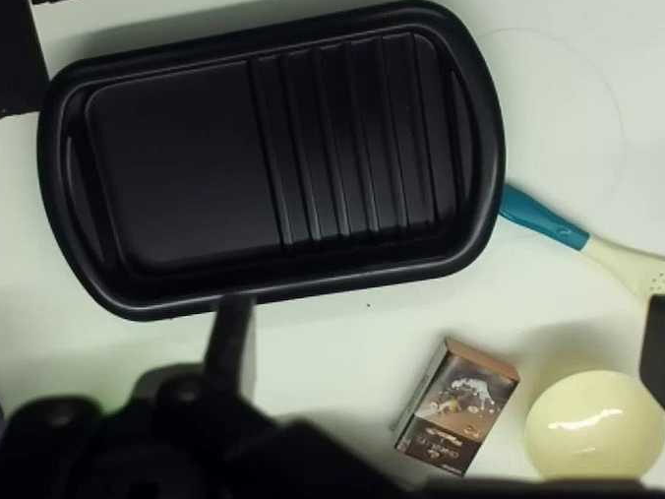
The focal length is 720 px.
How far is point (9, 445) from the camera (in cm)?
10.2
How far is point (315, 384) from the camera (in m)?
0.464
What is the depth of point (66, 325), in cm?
46.6
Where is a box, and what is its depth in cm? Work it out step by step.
Pixel: (457, 405)
Edges: (423, 462), (486, 352)
Size in the image = √((486 - 423)² + (462 - 352)²) = 127 px
Actual size ≈ 7.9 cm
Distance from the camera = focal length × actual size / size in the image = 720 × 7.9 / 127 = 44.8 cm
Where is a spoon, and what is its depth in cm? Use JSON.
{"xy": [643, 269], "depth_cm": 42.3}
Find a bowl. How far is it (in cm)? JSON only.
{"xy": [594, 440], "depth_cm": 44.7}
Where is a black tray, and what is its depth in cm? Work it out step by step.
Pixel: (176, 175)
Edges: (44, 208), (502, 124)
Size in the image = √((502 - 44)² + (208 - 124)²) = 466 px
Actual size ≈ 26.0 cm
Distance from the camera = focal length × actual size / size in the image = 720 × 26.0 / 466 = 40.2 cm
